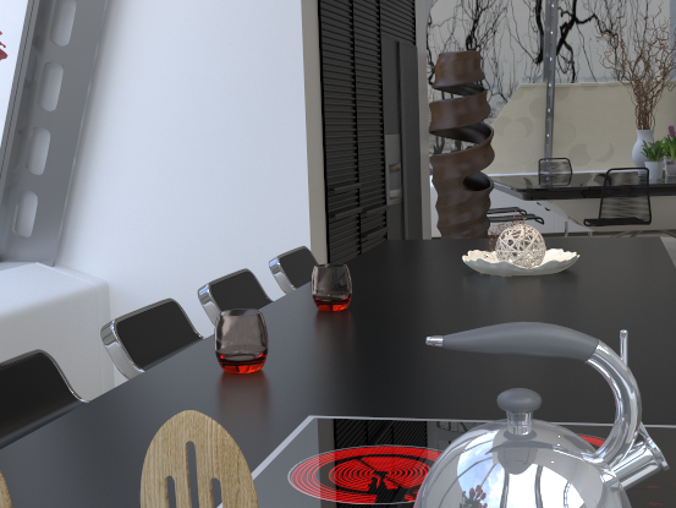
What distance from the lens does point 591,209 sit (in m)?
9.32

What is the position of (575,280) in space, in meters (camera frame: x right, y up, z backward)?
(0.63, -0.07, -2.89)

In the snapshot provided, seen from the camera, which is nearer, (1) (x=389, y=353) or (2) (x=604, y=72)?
(1) (x=389, y=353)

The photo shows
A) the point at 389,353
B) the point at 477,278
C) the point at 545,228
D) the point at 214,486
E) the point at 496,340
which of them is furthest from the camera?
the point at 545,228

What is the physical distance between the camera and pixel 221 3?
469cm

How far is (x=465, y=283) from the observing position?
2.92 meters

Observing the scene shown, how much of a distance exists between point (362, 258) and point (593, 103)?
9450mm

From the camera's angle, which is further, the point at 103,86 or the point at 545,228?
the point at 545,228

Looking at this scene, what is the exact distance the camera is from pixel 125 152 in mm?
4894

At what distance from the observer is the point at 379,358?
200 centimetres

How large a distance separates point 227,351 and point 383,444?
526mm

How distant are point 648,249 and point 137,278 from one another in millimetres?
2390

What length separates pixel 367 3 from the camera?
576 cm

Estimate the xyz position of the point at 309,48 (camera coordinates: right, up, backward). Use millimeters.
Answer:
(-123, 896, -4723)

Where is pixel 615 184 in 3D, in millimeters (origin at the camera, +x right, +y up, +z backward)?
(2213, 556, -8634)

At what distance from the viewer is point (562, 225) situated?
40.3ft

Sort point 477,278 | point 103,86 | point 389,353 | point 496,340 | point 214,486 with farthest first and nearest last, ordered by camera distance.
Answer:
point 103,86
point 477,278
point 389,353
point 214,486
point 496,340

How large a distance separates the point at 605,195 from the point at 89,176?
525 cm

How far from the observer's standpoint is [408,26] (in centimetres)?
682

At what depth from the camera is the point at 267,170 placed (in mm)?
4726

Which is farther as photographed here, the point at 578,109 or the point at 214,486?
the point at 578,109

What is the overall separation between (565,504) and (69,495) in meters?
0.62

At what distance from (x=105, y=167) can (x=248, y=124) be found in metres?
0.72
